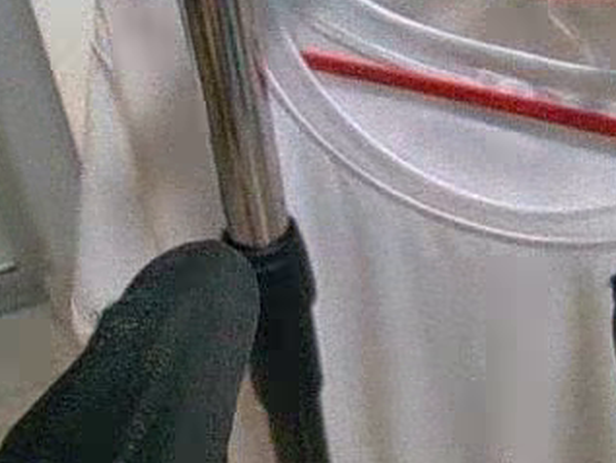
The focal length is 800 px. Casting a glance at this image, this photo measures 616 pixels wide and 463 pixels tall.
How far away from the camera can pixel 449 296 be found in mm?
316

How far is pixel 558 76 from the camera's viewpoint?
0.277m

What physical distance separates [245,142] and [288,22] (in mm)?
99

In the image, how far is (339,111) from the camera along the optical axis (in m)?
0.307

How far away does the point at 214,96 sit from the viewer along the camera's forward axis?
21.8 cm

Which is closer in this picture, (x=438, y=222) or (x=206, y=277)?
(x=206, y=277)

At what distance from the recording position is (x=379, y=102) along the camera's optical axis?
1.004 ft

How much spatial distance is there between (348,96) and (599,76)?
0.311 ft

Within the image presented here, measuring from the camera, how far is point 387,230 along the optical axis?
0.309 meters

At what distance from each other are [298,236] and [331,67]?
8.7 cm

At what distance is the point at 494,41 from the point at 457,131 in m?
0.048

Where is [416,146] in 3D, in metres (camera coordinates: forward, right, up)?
(0.301, 0.042, 0.032)

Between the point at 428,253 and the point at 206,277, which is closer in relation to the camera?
the point at 206,277

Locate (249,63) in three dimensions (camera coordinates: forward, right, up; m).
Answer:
(0.214, -0.016, 0.045)

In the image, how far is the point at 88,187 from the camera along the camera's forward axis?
368mm

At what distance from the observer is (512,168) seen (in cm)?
29.0

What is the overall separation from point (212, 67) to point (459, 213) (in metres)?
0.124

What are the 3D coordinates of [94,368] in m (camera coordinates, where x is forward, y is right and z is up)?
(0.074, -0.020, -0.013)

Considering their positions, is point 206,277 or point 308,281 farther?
point 308,281

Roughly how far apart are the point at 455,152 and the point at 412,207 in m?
0.026

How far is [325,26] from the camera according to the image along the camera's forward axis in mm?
306
